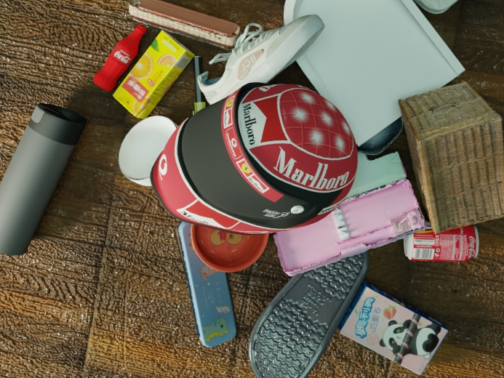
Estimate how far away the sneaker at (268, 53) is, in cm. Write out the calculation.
Edges: (208, 103), (316, 15)
Physical size parallel to the image plane ≈ 21.0 cm
Size in the image = √((316 - 208)² + (103 - 15)²) = 139 px
Focal length ≈ 670 px
Depth = focal length × physical size / size in the image = 670 × 21.0 / 139 = 101.2 cm
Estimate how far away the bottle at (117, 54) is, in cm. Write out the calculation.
Edges: (143, 25), (100, 88)
Physical size parallel to the image plane ≈ 12.3 cm
Size in the image = √((143 - 100)² + (88 - 25)²) = 76 px
Depth = focal length × physical size / size in the image = 670 × 12.3 / 76 = 108.4 cm
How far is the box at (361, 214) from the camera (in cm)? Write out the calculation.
Edges: (274, 240), (414, 191)
Physical size parallel to the image plane ≈ 23.2 cm
Size in the image = √((414 - 274)² + (240 - 191)²) = 148 px
Depth = focal length × physical size / size in the image = 670 × 23.2 / 148 = 105.0 cm
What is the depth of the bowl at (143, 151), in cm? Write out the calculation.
Edges: (160, 115), (131, 181)
Physical size parallel to the image plane ≈ 11.5 cm
Size in the image = √((160 - 131)² + (181 - 115)²) = 72 px
Depth = focal length × physical size / size in the image = 670 × 11.5 / 72 = 107.0 cm
